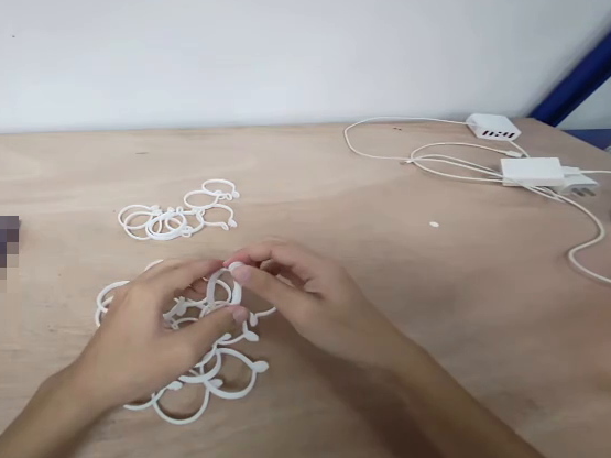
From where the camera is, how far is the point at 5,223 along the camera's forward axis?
0.327m

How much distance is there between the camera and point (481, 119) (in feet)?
2.282

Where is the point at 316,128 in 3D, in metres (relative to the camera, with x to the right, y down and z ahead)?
(0.025, -0.232, 0.617)

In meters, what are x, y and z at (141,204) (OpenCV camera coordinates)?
(-0.199, -0.032, 0.399)

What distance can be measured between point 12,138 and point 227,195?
1.402 ft

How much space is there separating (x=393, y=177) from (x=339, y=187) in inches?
3.51

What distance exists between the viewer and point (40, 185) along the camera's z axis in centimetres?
38.8

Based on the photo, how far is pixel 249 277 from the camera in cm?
26.5

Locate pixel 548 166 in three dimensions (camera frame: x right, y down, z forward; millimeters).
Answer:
(297, -117, 567)

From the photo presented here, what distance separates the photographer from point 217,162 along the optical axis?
1.630 ft

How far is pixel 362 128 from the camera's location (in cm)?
64.6

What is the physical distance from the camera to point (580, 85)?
0.718 metres

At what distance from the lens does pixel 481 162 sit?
622mm

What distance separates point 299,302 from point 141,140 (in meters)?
0.428

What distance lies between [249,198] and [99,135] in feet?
1.016

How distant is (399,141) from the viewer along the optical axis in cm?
63.0
